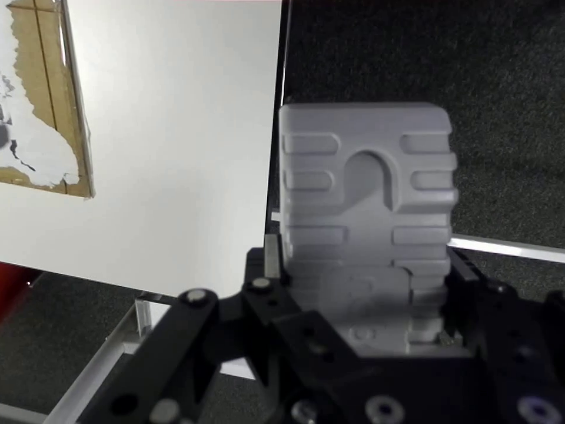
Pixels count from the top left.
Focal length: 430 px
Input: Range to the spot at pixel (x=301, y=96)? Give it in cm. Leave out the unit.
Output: 116
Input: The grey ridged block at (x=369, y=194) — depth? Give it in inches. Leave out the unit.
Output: 5
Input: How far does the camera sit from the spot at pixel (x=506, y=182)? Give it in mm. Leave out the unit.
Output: 1099
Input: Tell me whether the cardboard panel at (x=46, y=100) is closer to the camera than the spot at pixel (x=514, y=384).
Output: no
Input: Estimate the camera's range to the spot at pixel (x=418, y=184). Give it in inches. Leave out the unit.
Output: 5
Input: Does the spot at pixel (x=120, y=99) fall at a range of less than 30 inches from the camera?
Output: yes
